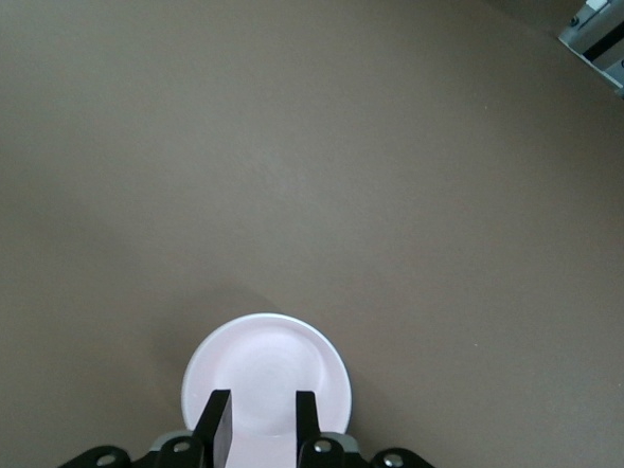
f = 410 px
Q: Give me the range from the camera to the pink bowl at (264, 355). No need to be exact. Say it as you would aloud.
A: Three hundred thirty-six millimetres.
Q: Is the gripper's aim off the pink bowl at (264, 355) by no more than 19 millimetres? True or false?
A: False.
